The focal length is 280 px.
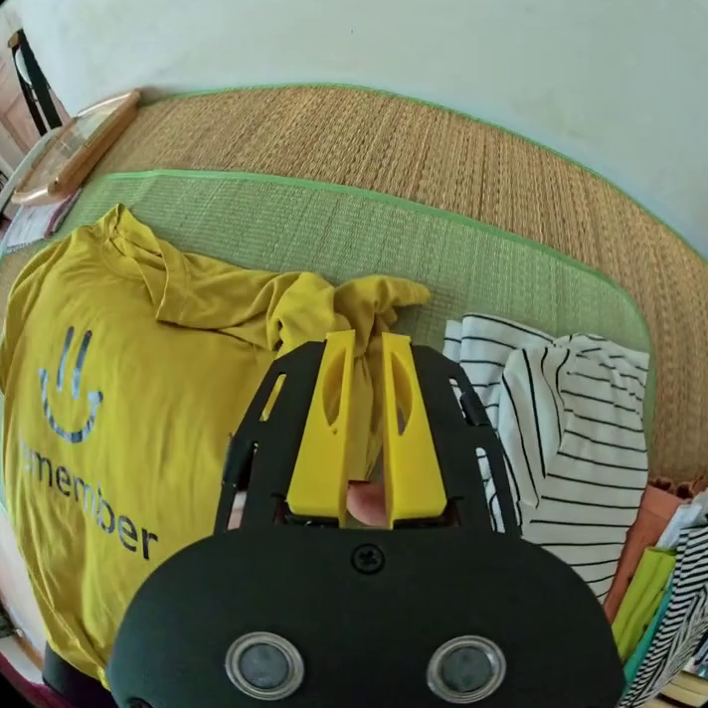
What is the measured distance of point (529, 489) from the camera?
191 millimetres

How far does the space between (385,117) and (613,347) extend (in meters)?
0.473

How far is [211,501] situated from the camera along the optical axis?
0.234m

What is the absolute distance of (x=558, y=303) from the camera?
0.280 metres

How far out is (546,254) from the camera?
0.294 metres

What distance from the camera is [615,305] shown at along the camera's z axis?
280 mm

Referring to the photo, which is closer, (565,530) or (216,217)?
(565,530)

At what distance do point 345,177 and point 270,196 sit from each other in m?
0.101

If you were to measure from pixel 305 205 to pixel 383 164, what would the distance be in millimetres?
126

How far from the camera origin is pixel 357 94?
0.363 m

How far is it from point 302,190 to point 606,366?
419mm

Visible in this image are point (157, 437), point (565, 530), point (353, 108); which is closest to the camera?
point (565, 530)

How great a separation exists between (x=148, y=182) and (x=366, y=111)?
0.380 metres

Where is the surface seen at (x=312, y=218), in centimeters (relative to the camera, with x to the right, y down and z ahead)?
(-5.1, -16.3, 30.9)

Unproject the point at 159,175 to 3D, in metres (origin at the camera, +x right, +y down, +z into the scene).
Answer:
(-0.325, -0.288, 0.336)

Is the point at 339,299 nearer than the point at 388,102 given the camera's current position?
Yes

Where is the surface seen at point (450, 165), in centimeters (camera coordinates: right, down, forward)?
(13.7, -27.1, 32.9)

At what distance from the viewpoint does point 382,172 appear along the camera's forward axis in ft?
1.066

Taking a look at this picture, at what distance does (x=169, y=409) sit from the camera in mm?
256

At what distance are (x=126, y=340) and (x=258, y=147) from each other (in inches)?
13.02

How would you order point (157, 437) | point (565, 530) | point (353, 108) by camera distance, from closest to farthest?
point (565, 530) → point (157, 437) → point (353, 108)

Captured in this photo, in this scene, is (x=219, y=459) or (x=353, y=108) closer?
(x=219, y=459)

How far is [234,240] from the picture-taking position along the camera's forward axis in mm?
306
